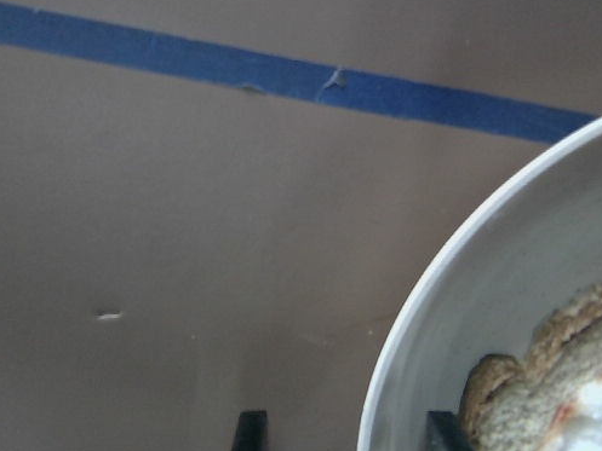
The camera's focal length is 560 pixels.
How far does the camera sit from the point at column 35, row 266? Tell me briefly.

15.3cm.

depth from camera for the point at column 309, row 368
Tell me briefly.

The depth is 16.5cm.

Say the depth of the point at column 301, row 371. Tell me briefly.

The point at column 301, row 371 sits about 16.5cm away.

Work out how far the point at column 59, row 208 is from the camera's viewpoint. Tell me briefly.

The point at column 59, row 208 sits about 15.0cm away.

the point at column 583, row 113 further than 7cm from cam

Yes

